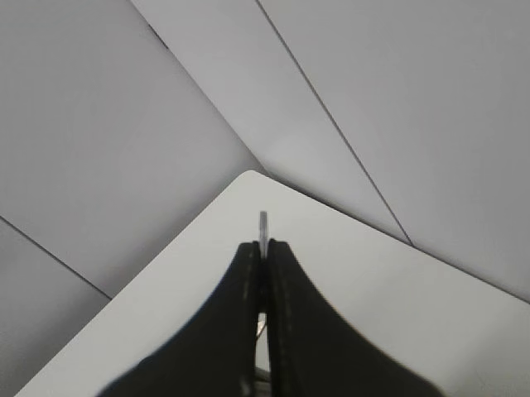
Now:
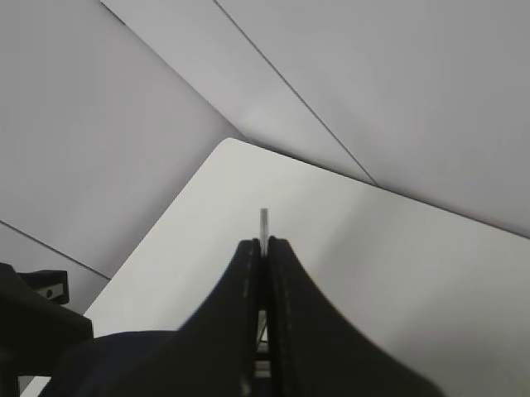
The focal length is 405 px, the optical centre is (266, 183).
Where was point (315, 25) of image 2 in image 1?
[401, 90]
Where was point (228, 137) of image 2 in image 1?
[250, 170]
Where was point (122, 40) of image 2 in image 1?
[163, 64]
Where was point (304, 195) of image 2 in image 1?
[331, 242]
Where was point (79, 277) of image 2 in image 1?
[78, 293]
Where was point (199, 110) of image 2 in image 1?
[225, 140]
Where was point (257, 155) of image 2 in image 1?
[281, 193]
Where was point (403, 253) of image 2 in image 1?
[442, 321]
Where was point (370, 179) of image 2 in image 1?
[408, 240]
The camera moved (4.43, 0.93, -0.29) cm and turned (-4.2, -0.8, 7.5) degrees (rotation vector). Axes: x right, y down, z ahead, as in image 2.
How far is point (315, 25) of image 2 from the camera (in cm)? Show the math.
In image 1: (401, 90)
Lens distortion: small
Corrected for the turn = (401, 90) rotated by (4.2, 0.8, -7.5) degrees = (395, 40)
Shift in x = 395 - 315 = 80 px
Pixels from centre = 395 - 266 = 129 px
Depth = (focal length * move right - pixels from centre * move ahead) / shift = (405 * 4.43 - 129 * (-0.29)) / 80 = (1794.15 - (-37.41)) / 80 = 1831.56 / 80 = 22.9 cm
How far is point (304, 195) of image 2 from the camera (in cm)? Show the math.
In image 1: (331, 242)
Lens distortion: small
Corrected for the turn = (331, 242) rotated by (4.2, 0.8, -7.5) degrees = (341, 203)
Shift in x = 341 - 304 = 37 px
Pixels from centre = 341 - 266 = 75 px
Depth = (focal length * move right - pixels from centre * move ahead) / shift = (405 * 4.43 - 75 * (-0.29)) / 37 = (1794.15 - (-21.75)) / 37 = 1815.9 / 37 = 49.1 cm
